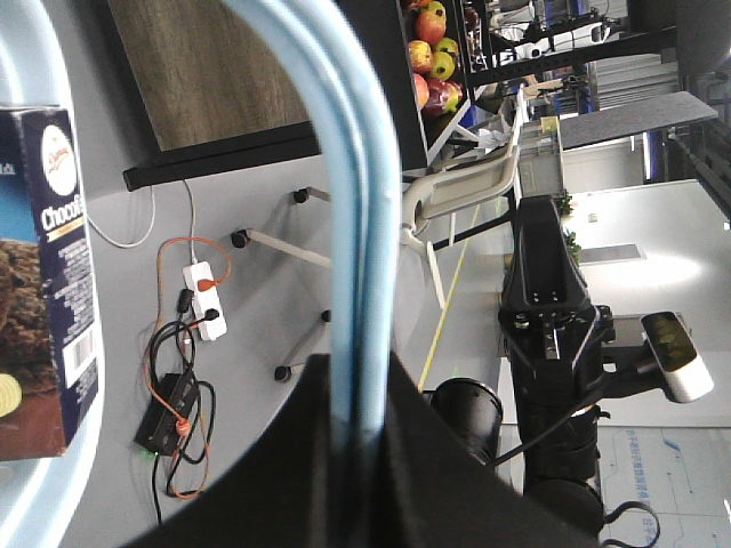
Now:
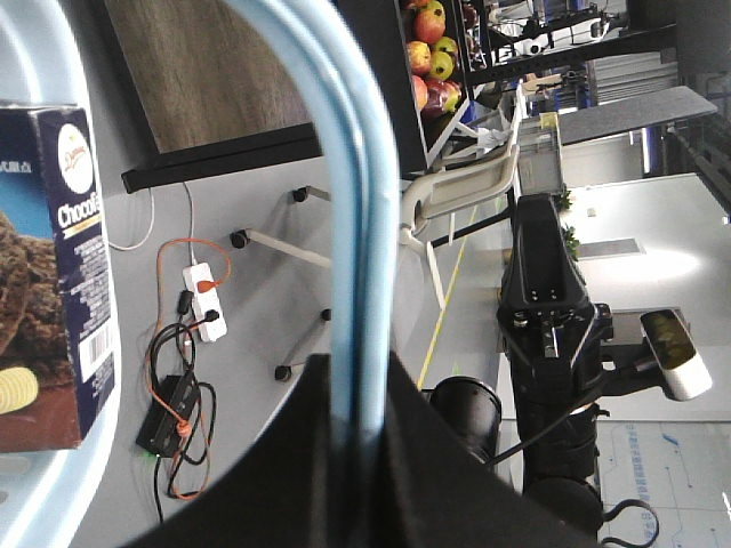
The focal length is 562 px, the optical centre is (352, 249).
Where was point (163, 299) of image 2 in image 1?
[163, 297]
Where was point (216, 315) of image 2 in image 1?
[216, 314]
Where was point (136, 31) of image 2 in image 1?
[138, 29]
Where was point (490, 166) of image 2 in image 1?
[491, 166]
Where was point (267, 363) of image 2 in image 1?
[267, 363]
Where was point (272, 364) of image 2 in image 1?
[272, 364]
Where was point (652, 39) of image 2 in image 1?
[653, 39]
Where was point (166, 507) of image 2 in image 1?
[164, 506]
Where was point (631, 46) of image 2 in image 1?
[631, 47]
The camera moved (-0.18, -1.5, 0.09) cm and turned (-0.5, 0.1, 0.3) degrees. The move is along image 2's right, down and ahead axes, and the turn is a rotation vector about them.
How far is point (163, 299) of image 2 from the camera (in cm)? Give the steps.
Match in image 1: (163, 297)
Lens distortion: small
Without the rotation = (163, 297) rotated by (0.5, -0.1, -0.3) degrees = (162, 293)
Shift in y = 293 - 299 = -6 px, too small to triangulate
Estimated depth ≈ 141.3 cm
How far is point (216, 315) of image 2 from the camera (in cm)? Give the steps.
Match in image 1: (216, 314)
Lens distortion: small
Without the rotation = (216, 314) rotated by (0.5, -0.1, -0.3) degrees = (215, 310)
Shift in y = 310 - 315 = -5 px, too small to triangulate
Estimated depth ≈ 153.7 cm
